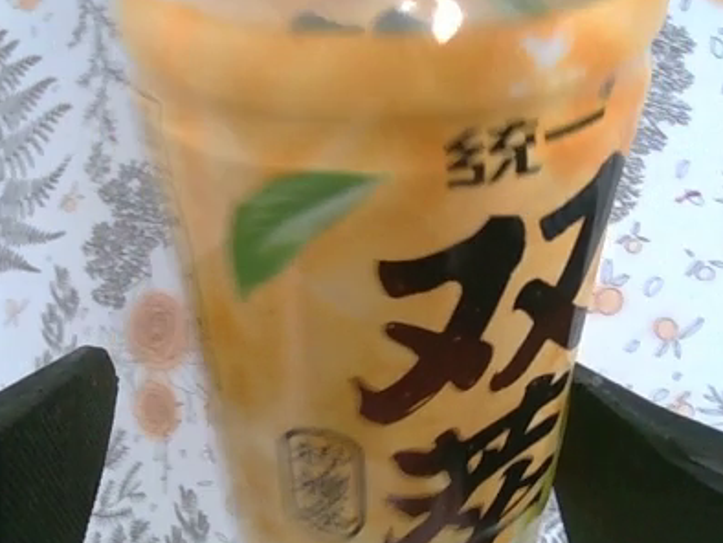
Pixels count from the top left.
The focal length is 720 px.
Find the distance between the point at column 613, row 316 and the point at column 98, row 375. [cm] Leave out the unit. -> 22.6
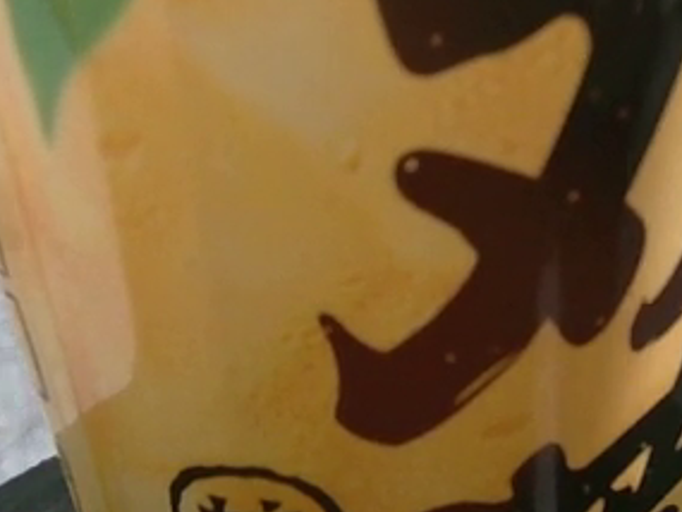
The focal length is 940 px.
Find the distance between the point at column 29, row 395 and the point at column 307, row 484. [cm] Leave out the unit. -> 32.5
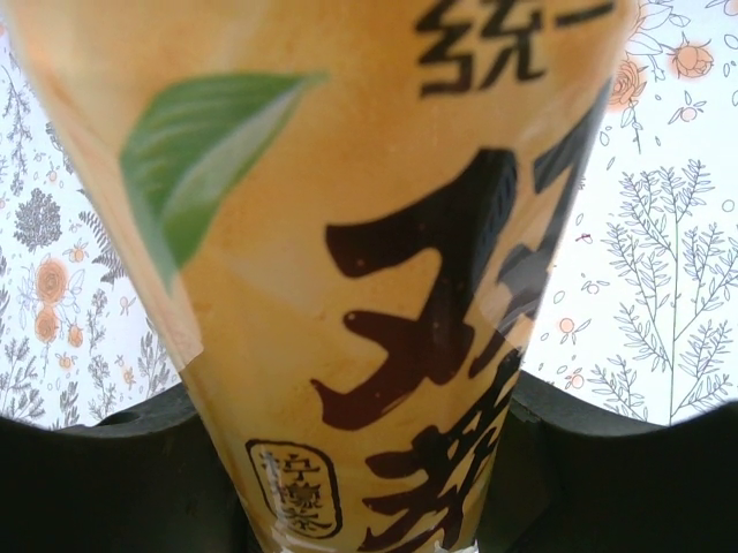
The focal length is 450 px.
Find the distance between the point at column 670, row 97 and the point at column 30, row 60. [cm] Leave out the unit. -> 30.7
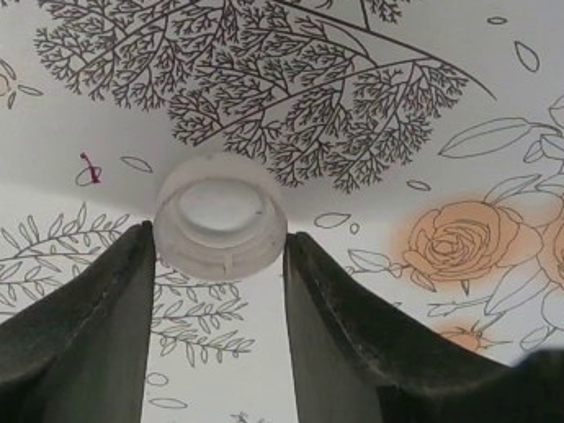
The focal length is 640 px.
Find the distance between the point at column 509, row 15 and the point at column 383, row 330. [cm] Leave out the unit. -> 7.8
